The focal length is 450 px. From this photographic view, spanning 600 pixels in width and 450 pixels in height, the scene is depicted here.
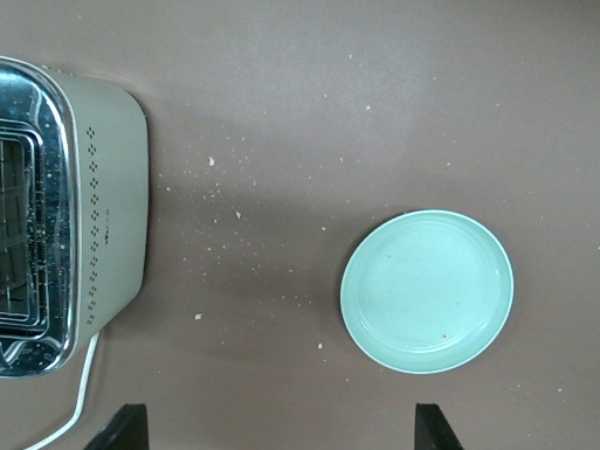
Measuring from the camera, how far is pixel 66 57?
1.595 feet

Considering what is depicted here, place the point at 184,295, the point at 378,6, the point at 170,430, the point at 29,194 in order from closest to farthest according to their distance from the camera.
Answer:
the point at 29,194
the point at 378,6
the point at 184,295
the point at 170,430

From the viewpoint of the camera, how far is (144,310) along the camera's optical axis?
21.32 inches

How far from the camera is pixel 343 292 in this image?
1.684 feet

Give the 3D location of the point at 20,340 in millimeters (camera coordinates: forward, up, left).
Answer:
(353, -91, 218)

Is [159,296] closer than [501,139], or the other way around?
[501,139]

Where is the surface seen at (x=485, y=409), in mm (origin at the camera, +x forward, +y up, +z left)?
(563, -237, -238)

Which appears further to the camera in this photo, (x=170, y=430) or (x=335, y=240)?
(x=170, y=430)

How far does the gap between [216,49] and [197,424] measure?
1.479 feet

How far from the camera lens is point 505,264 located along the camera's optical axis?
50.5cm

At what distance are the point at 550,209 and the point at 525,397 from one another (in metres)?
0.24

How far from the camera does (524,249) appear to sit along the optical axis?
20.53 inches

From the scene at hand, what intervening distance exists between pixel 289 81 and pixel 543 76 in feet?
0.90

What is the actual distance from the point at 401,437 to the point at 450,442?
0.51 meters

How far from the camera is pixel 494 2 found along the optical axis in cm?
47.1

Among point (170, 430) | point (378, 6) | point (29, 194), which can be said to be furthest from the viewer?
point (170, 430)

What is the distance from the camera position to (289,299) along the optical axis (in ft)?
1.76

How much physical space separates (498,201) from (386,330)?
198 mm

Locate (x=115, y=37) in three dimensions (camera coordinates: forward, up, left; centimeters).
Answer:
(48.2, 19.5, 19.3)

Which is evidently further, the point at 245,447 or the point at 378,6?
the point at 245,447

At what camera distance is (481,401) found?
0.56 metres

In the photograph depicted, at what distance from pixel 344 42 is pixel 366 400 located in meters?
0.42

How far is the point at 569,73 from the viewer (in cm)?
48.3
